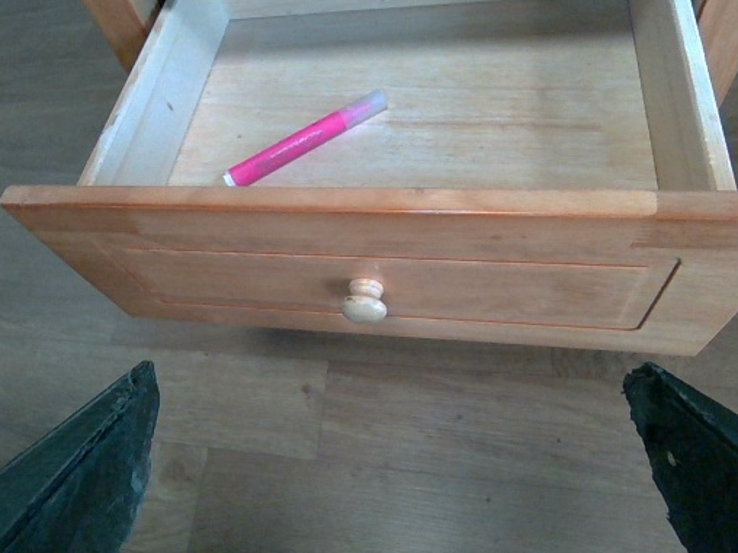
Q: how far do the fingers have to go forward to get to the pulled-out drawer at column 366, row 234
A: 6.4 inches
Q: Does the pink marker at column 304, row 140 lie on the left-hand or right-hand side of the gripper?
A: Left
Q: Distance from the jaw tips to the pink marker at column 304, row 140 along the approach axis?
A: 12.8 inches
